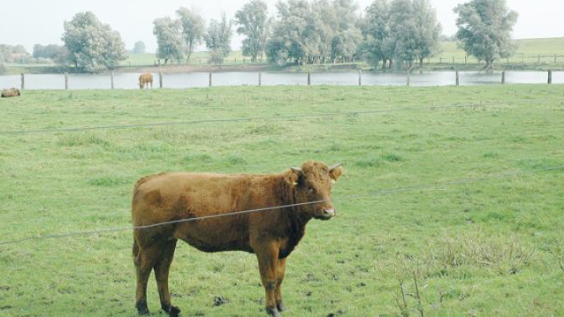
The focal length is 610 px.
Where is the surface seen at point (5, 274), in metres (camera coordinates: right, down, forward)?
(-4.19, 1.76, 9.32)

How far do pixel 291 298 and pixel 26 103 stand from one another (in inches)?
964

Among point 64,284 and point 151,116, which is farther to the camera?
point 151,116

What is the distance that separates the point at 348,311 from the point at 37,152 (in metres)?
13.4

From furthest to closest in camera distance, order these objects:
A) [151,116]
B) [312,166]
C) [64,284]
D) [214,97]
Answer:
[214,97]
[151,116]
[64,284]
[312,166]

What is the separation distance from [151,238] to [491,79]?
51.9m

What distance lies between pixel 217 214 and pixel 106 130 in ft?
47.0

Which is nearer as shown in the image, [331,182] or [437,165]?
[331,182]

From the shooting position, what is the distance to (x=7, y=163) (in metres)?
16.6

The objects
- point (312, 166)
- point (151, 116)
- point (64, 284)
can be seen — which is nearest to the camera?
point (312, 166)

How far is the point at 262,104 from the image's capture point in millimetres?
27922

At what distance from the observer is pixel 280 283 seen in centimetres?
785

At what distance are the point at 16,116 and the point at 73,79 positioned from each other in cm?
4877

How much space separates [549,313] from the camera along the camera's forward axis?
6.07m

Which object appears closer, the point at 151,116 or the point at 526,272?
the point at 526,272

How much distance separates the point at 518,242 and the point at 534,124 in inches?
496

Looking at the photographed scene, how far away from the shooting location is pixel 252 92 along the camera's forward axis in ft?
113

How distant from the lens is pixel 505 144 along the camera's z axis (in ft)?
59.4

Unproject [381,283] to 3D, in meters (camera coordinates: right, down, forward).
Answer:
(1.36, 1.72, 8.44)

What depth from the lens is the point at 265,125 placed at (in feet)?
70.2

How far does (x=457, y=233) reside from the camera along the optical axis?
34.9 feet

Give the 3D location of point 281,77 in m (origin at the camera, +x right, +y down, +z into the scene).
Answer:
(-0.05, -8.86, 67.00)

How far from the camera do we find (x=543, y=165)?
49.7 feet
